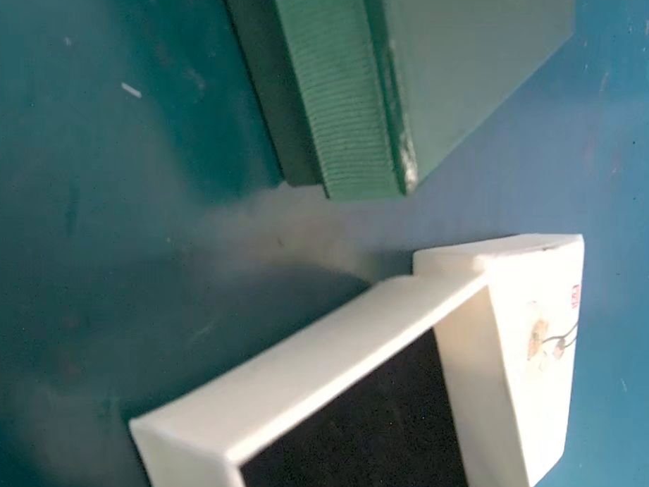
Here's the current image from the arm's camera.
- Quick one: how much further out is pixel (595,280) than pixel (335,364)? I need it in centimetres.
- around 20.7 cm
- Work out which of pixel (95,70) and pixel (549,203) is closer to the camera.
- pixel (95,70)
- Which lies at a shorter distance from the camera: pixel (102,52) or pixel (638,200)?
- pixel (102,52)
